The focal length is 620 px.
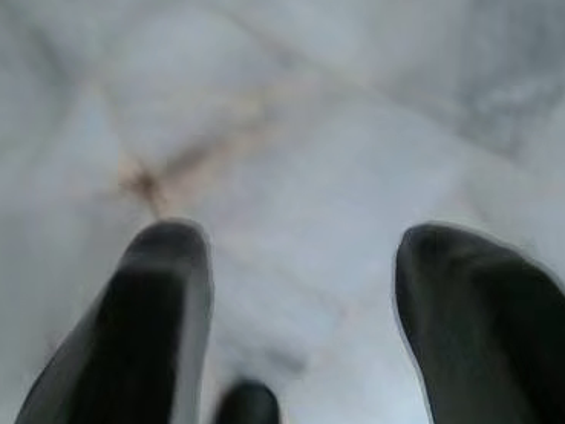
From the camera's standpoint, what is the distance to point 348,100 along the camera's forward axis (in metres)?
0.704

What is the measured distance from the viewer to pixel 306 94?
702 millimetres

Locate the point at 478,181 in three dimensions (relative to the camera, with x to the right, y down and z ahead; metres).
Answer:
(0.208, -0.032, 0.691)

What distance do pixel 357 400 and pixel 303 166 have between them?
253 millimetres

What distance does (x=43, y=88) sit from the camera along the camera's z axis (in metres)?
0.717

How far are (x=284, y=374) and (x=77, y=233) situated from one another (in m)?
0.266

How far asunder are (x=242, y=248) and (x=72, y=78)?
11.33 inches

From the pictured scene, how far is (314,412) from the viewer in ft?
2.049

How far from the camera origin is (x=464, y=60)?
0.736 m

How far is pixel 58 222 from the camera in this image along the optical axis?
653 mm

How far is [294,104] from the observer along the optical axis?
0.698 metres

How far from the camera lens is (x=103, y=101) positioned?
27.41 inches

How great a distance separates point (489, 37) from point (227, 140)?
0.329 metres

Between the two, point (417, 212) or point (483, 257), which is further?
point (417, 212)

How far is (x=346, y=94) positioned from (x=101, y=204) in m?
0.297

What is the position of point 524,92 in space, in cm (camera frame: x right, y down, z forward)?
(26.8, -13.2, 73.1)

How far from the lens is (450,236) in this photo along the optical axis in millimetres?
92

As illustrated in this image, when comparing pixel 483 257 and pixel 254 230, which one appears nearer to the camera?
pixel 483 257

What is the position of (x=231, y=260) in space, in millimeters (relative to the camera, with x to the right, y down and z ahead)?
(-55, 52, 654)

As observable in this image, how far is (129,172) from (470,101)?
1.265ft

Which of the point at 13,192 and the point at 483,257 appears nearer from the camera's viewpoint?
the point at 483,257
